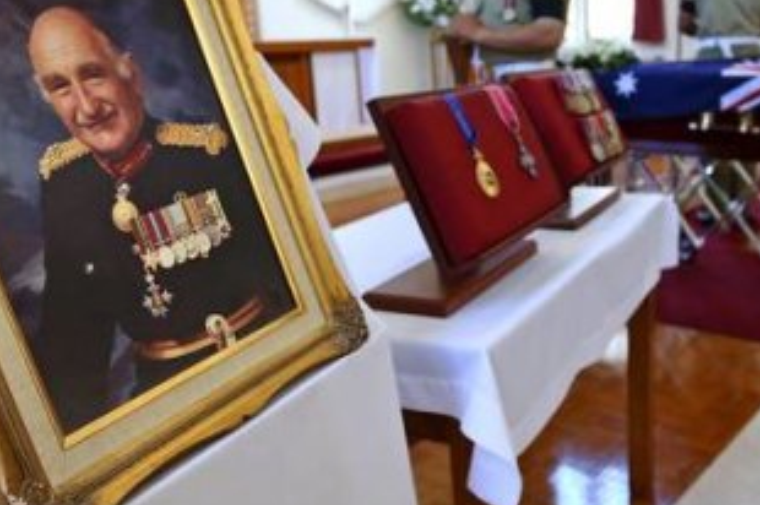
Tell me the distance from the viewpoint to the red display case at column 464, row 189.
1283 millimetres or so.
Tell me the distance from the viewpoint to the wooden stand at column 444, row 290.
1243 millimetres or so.
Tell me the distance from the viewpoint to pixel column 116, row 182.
809 millimetres or so.
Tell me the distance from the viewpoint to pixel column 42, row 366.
722 millimetres or so.
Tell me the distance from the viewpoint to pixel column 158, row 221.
830 millimetres or so.
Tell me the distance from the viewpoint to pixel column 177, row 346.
809 millimetres or so.
